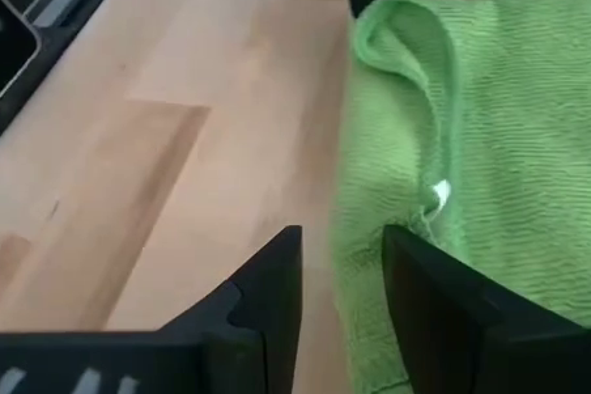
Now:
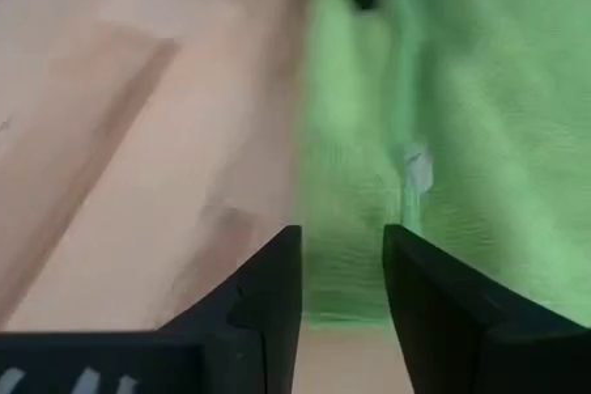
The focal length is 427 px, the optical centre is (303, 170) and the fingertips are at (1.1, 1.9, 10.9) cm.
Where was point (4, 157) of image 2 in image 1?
[54, 242]
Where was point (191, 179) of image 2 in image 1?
[232, 236]
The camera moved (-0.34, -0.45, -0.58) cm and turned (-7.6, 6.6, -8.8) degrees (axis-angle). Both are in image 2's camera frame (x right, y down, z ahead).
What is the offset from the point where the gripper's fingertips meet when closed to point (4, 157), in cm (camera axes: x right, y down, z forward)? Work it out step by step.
In image 1: (54, 242)
Lens distortion: small
With the camera's turn undone = (54, 242) rotated by (7.6, -6.6, 8.8) degrees = (-19, 143)
Disparity in x = -19 - 4 = -23 px
Pixels from centre = -19 - 303 = -322 px
Depth = (focal length × move right - pixels from centre × move ahead) / disparity = (427 × (-0.34) - (-322) × (-0.58)) / (-23) = (-145.18 - 186.76) / (-23) = -331.94 / (-23) = 14.4 cm
Right of the camera = (x - centre x) × depth / focal length = (4 - 303) × 14.4 / 427 = -10.1 cm
Down from the camera = (y - centre y) × depth / focal length = (157 - 170) × 14.4 / 427 = -0.4 cm
From the fingertips = (right, down, depth) - fingertips = (-10.1, -0.4, 14.4) - (1.1, 1.9, 10.9) = (-11.2, -2.3, 3.5) cm
Would the fingertips close on that exact spot? no
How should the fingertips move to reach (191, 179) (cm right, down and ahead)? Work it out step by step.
In image 1: (232, 236)
Lens distortion: small
With the camera's turn undone = (232, 236) rotated by (7.6, -6.6, 8.8) degrees = (176, 164)
Disparity in x = 176 - 191 = -15 px
Pixels from centre = 176 - 303 = -127 px
Depth = (focal length × move right - pixels from centre × move ahead) / disparity = (427 × (-0.34) - (-127) × (-0.58)) / (-15) = (-145.18 - 73.66) / (-15) = -218.84 / (-15) = 14.6 cm
Right of the camera = (x - centre x) × depth / focal length = (191 - 303) × 14.6 / 427 = -3.8 cm
Down from the camera = (y - centre y) × depth / focal length = (179 - 170) × 14.6 / 427 = 0.3 cm
From the fingertips = (right, down, depth) - fingertips = (-3.8, 0.3, 14.6) - (1.1, 1.9, 10.9) = (-4.9, -1.6, 3.7) cm
Would the fingertips close on that exact spot? no
